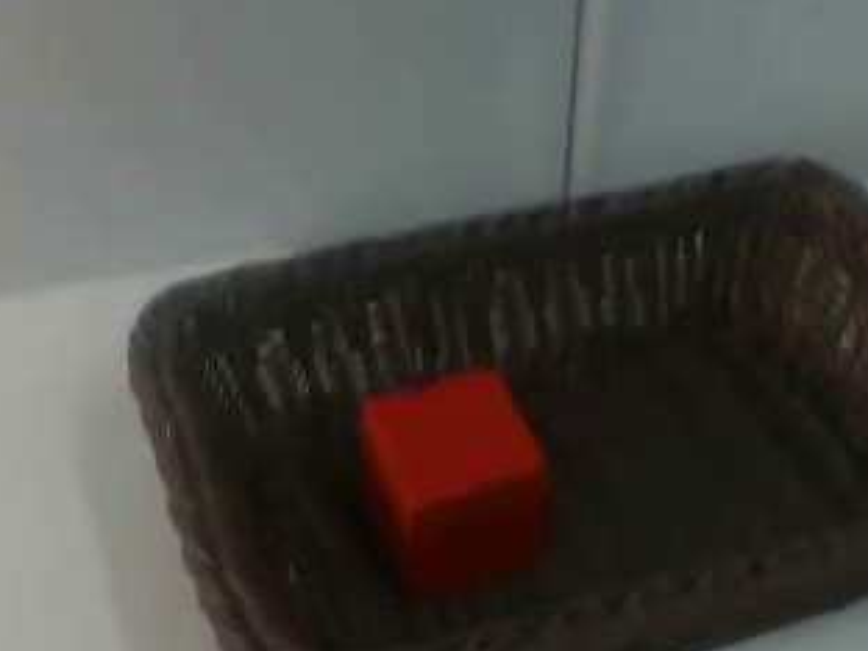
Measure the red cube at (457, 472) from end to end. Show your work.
Physical size ≈ 6.8 cm
Edges: (434, 383), (484, 577)
Size in the image = √((484 − 434)² + (577 − 383)²) = 200 px
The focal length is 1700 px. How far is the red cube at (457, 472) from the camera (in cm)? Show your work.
Distance = focal length × physical size ÷ size in the image = 1700 × 6.8 ÷ 200 = 57.8 cm
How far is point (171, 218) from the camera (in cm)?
70.3
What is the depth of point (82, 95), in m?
0.65
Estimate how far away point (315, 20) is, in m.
0.66
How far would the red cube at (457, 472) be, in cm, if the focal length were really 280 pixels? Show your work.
Distance = focal length × physical size ÷ size in the image = 280 × 6.8 ÷ 200 = 9.5 cm
